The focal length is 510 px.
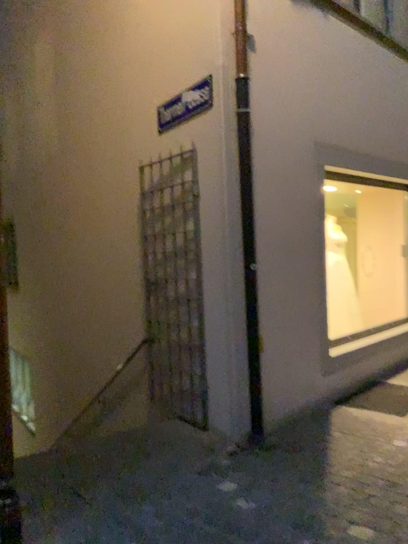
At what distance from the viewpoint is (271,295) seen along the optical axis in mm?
3938

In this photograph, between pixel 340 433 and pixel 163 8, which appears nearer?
pixel 340 433

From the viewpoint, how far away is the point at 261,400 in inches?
152

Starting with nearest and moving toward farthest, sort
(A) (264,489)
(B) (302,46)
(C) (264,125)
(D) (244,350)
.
(A) (264,489)
(D) (244,350)
(C) (264,125)
(B) (302,46)

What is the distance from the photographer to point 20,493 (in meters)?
2.86

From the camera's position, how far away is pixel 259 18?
3.79 m

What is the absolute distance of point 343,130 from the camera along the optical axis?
4.77 m

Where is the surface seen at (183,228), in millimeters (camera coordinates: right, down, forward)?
(-164, -340, 3983)

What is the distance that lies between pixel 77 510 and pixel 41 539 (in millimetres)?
279

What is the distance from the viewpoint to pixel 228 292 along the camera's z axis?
3.59 m

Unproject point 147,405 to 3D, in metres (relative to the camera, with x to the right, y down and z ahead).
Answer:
(-0.51, 1.20, 4.59)

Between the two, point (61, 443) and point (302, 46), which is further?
point (302, 46)

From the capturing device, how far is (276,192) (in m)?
4.02

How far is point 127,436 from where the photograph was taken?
3.81m

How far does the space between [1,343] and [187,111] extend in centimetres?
229

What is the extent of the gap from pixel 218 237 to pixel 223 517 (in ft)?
5.89

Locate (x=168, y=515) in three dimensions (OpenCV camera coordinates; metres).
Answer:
(-0.18, 1.24, 2.59)

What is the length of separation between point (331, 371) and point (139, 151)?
2661 mm

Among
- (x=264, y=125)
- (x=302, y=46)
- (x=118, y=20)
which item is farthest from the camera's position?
(x=118, y=20)

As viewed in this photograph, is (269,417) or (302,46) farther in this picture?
(302,46)

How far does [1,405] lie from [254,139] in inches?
101

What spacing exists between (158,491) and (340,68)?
13.0ft

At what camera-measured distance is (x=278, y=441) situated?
140 inches
